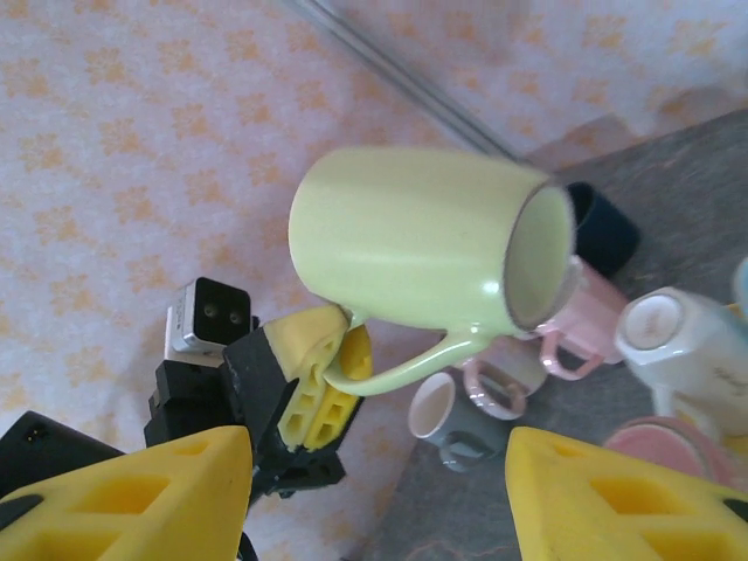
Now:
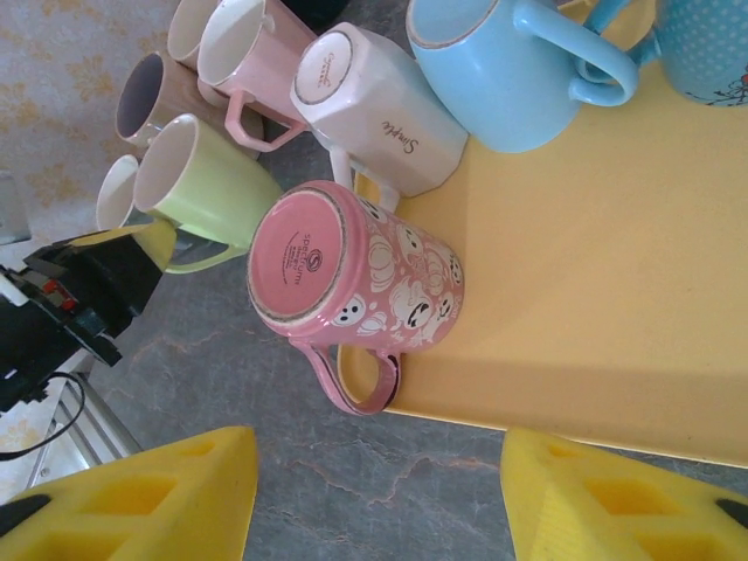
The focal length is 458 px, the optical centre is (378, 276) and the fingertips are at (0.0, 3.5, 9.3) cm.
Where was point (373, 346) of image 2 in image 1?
out of view
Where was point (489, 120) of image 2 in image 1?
out of view
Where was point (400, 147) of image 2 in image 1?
[728, 390]
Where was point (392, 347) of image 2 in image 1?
out of view
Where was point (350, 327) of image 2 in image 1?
out of view
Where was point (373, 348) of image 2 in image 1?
out of view
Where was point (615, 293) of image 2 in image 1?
out of view
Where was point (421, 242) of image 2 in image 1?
out of view
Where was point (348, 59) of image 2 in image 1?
[678, 316]
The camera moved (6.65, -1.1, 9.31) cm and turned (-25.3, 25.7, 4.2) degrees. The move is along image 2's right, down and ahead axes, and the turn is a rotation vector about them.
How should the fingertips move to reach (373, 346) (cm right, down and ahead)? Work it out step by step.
In image 1: out of view, so can't triangulate
Depth ≈ 28.1 cm
Right of the camera = (x - centre x) · depth / focal length = (373 - 378) · 28.1 / 458 = -0.3 cm
Down from the camera = (y - centre y) · depth / focal length = (346 - 276) · 28.1 / 458 = 4.3 cm
Offset = (right, down, depth) - fingertips = (-0.3, 4.3, 28.1) - (0.0, 3.5, 9.3) = (-0.3, 0.8, 18.8) cm
Would the fingertips close on that exact spot? no
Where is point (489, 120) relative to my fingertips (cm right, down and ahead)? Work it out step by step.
In image 1: out of view, so can't triangulate
Depth ≈ 27.6 cm
Right of the camera = (x - centre x) · depth / focal length = (489 - 378) · 27.6 / 458 = 6.7 cm
Down from the camera = (y - centre y) · depth / focal length = (120 - 276) · 27.6 / 458 = -9.4 cm
Offset = (right, down, depth) - fingertips = (6.7, -9.4, 27.6) - (0.0, 3.5, 9.3) = (6.7, -12.9, 18.3) cm
Would the fingertips close on that exact spot? no
